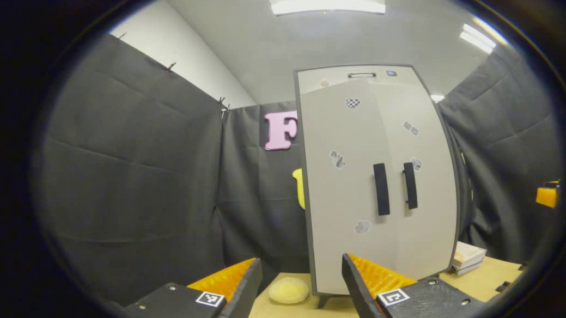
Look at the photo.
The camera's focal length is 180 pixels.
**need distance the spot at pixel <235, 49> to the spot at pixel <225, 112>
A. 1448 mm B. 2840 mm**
A

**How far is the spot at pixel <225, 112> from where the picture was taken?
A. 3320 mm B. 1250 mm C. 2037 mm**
B

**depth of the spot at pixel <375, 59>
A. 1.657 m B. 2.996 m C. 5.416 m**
A

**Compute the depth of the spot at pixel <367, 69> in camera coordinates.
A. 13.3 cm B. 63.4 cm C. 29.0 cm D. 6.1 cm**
B

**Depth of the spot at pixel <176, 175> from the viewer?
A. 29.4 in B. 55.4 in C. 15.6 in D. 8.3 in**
A

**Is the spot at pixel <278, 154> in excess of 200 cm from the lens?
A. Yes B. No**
B

